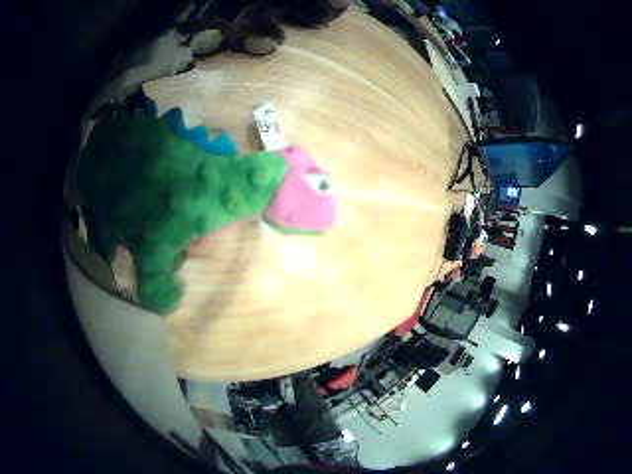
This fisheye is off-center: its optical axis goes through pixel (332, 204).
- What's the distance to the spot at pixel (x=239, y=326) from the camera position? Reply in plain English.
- It's roughly 136 millimeters from the lens.
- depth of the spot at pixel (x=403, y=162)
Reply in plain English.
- Close to 218 millimeters.
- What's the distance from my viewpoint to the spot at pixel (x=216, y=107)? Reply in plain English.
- Roughly 92 millimeters.
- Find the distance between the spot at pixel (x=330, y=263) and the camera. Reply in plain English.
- Looks like 182 millimeters.
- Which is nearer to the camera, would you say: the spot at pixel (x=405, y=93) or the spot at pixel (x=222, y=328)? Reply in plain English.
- The spot at pixel (x=222, y=328).
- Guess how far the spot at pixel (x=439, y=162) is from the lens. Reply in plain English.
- That's 285 millimeters.
